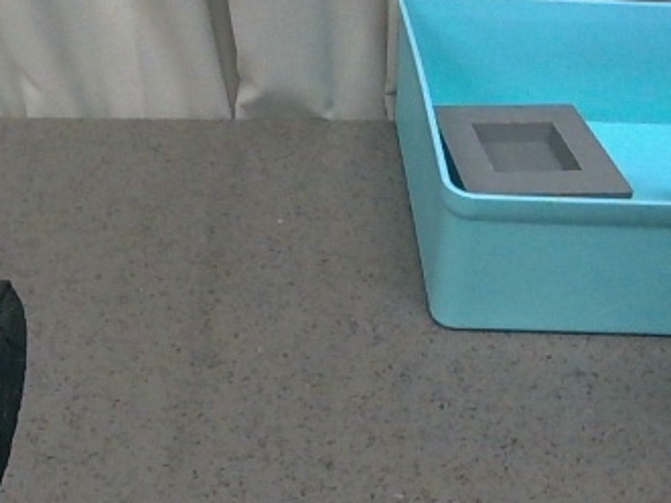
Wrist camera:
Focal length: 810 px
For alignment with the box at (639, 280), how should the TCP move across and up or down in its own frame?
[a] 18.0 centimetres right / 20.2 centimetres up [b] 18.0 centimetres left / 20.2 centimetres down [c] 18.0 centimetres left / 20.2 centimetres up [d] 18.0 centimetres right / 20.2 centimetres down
d
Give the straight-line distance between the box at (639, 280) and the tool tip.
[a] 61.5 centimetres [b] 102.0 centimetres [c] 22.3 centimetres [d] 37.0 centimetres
d
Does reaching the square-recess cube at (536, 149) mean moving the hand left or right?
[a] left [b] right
b
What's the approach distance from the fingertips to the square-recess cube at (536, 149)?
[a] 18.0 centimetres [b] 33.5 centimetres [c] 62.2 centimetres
b
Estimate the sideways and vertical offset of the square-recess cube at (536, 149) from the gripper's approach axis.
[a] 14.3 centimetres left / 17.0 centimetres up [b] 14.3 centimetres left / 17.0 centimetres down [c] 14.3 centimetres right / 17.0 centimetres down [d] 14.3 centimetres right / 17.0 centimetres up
c
